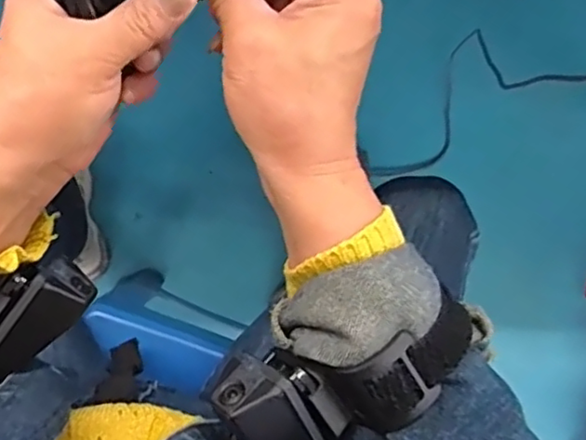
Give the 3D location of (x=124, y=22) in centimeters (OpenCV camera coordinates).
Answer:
(-6.7, -7.8, 24.0)

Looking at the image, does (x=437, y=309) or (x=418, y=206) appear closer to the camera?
(x=437, y=309)

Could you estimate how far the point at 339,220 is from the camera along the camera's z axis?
0.255 m

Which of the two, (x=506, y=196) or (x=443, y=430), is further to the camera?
(x=506, y=196)

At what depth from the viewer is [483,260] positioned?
1.230 meters

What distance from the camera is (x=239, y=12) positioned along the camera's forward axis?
248mm

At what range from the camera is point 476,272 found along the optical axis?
1231 millimetres

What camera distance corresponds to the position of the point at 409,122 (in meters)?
1.125

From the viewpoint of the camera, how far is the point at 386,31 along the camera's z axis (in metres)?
1.104

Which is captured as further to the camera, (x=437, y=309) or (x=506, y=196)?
(x=506, y=196)

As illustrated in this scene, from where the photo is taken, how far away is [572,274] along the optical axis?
1.134 meters

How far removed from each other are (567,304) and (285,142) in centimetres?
99.8

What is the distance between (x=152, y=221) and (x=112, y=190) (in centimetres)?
9.9

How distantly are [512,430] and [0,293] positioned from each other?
0.745 ft

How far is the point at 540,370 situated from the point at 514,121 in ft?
1.487

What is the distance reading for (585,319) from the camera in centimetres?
108.6

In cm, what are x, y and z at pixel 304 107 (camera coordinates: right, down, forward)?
(0.4, -4.4, 24.4)

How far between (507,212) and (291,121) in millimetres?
1066

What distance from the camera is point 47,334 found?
0.292 meters

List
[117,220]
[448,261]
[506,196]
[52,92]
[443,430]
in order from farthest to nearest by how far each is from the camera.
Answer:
[506,196] > [117,220] > [448,261] > [443,430] > [52,92]

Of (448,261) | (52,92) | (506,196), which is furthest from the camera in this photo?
(506,196)

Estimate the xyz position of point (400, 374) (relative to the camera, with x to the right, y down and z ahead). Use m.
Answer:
(0.041, 0.060, 0.253)
